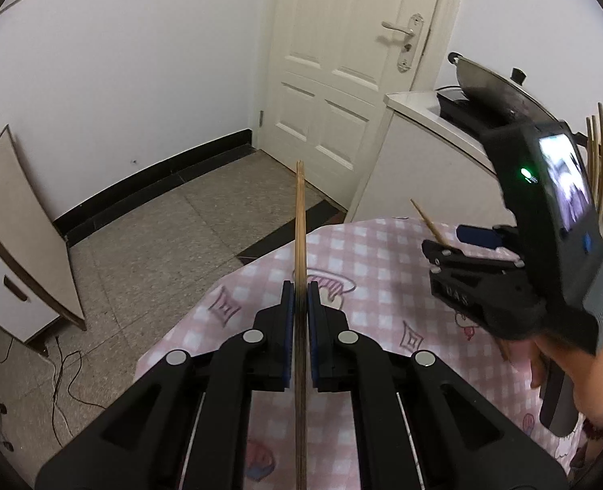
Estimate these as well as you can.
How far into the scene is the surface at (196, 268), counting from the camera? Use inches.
38
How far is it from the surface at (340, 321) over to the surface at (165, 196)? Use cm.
136
